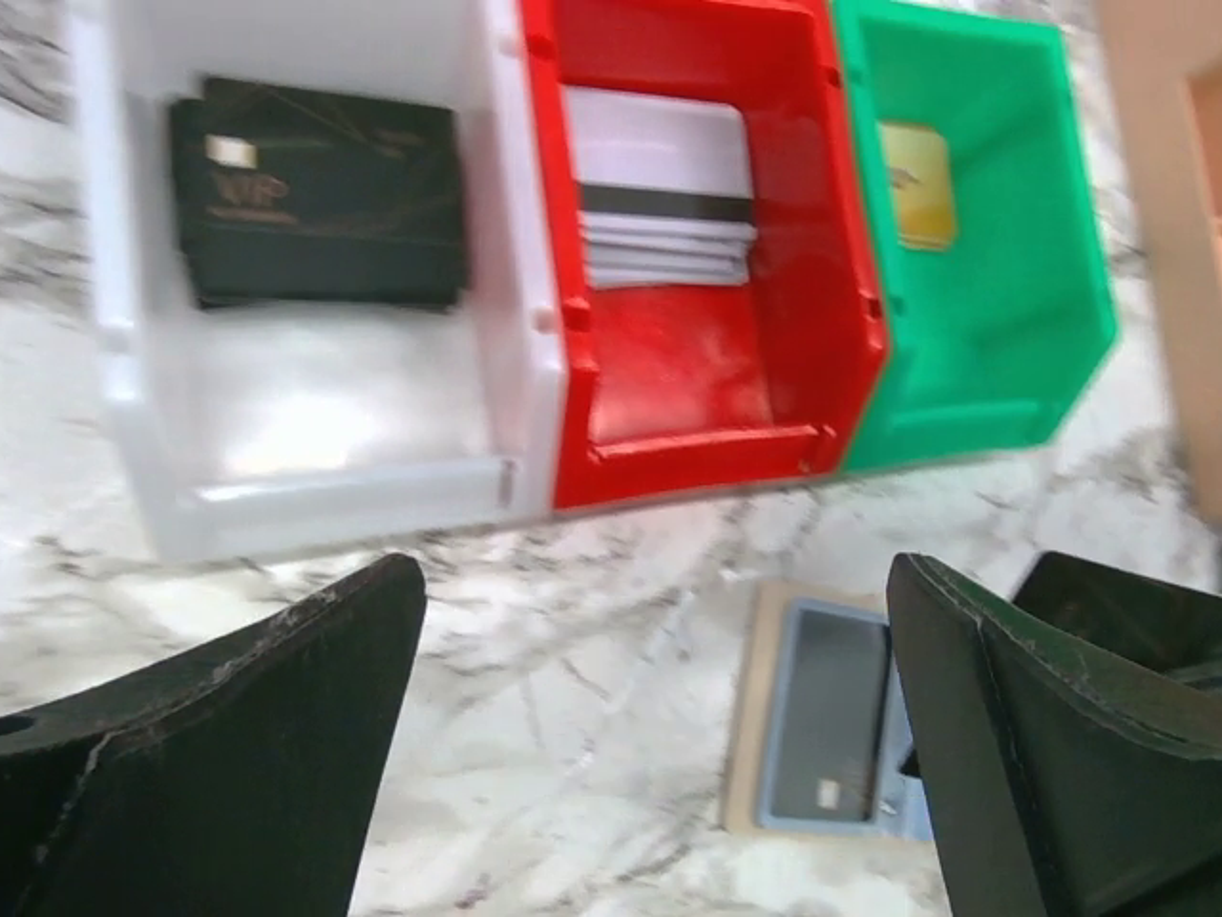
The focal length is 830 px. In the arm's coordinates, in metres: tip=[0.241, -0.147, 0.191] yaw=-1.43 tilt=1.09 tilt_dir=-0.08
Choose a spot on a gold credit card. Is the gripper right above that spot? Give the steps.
Gold credit card: pixel (913, 144)
Spot straight below the gripper: (493, 593)
Gap right in the picture ~ 0.191 m
Gap up in the picture ~ 0.219 m
Picture right, in the arm's axes = (cos(yaw), sin(yaw)) = (cos(-1.43), sin(-1.43)) = (0.140, -0.990)
Picture up, in the arm's axes = (-sin(yaw), cos(yaw)) = (0.990, 0.140)
Move = gap right * picture right + gap up * picture up = 0.191 * (0.140, -0.990) + 0.219 * (0.990, 0.140) = (0.244, -0.158) m
Target = tip + move = (0.241, -0.147) + (0.244, -0.158) = (0.485, -0.305) m
Distance to move = sqrt(0.244**2 + (-0.158)**2) = 0.291 m
Lined up (within 0.02 m)? 0.291 >= 0.02, so no
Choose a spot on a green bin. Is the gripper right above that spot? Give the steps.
Green bin: pixel (1003, 329)
Spot straight below the gripper: (493, 593)
Gap right in the picture ~ 0.229 m
Gap up in the picture ~ 0.126 m
Picture right, in the arm's axes = (cos(yaw), sin(yaw)) = (cos(-1.43), sin(-1.43)) = (0.140, -0.990)
Picture up, in the arm's axes = (-sin(yaw), cos(yaw)) = (0.990, 0.140)
Move = gap right * picture right + gap up * picture up = 0.229 * (0.140, -0.990) + 0.126 * (0.990, 0.140) = (0.157, -0.209) m
Target = tip + move = (0.241, -0.147) + (0.157, -0.209) = (0.398, -0.356) m
Distance to move = sqrt(0.157**2 + (-0.209)**2) = 0.261 m
Lined up (within 0.02 m)? 0.261 >= 0.02, so no
